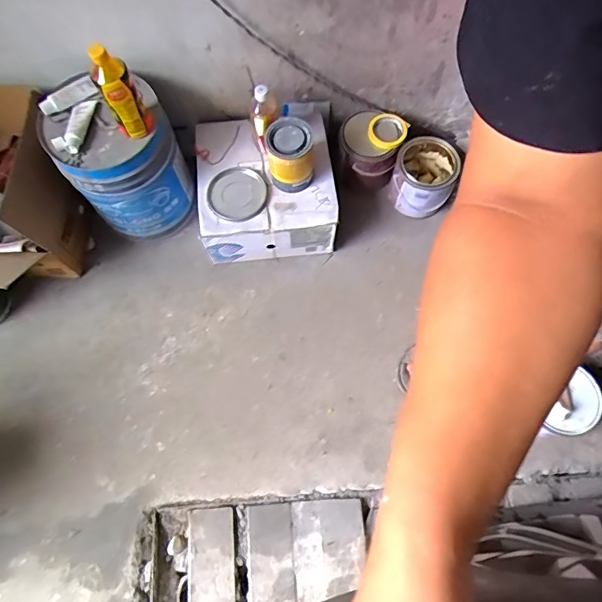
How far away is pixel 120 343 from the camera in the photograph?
117.6cm

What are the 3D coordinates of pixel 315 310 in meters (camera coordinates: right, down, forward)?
(0.038, 0.026, 1.170)

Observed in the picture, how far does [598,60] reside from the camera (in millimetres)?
190

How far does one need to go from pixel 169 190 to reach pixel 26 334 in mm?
536

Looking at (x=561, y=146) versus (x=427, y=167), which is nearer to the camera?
(x=561, y=146)

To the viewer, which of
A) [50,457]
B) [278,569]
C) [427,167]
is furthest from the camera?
[427,167]

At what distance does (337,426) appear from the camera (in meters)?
1.074

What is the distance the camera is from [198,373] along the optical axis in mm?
1130

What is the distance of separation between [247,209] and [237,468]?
0.624 m

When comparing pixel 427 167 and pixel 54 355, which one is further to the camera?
pixel 427 167

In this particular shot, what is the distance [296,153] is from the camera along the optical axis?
3.193 ft

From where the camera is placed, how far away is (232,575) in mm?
980

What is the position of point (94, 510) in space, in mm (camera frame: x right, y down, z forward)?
(-477, 486, 1034)

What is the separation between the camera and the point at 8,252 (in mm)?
1029

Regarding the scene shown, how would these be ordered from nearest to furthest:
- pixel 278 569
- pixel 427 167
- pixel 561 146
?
1. pixel 561 146
2. pixel 278 569
3. pixel 427 167

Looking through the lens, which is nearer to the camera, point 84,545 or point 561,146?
point 561,146

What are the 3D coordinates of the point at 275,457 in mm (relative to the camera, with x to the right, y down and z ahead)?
(-61, 375, 1067)

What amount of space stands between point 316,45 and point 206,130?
0.342m

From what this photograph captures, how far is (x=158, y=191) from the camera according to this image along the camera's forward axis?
1073mm

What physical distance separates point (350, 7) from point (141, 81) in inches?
18.64

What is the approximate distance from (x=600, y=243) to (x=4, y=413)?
4.176ft

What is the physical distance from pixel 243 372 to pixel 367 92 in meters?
0.794

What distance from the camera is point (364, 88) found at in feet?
3.777
